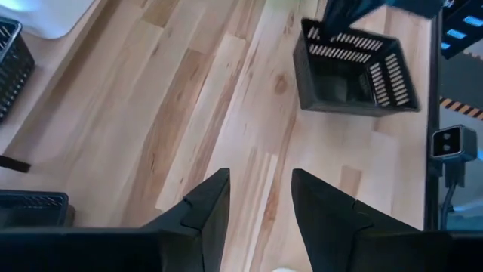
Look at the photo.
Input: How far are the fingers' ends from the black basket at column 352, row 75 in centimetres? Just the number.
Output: 36
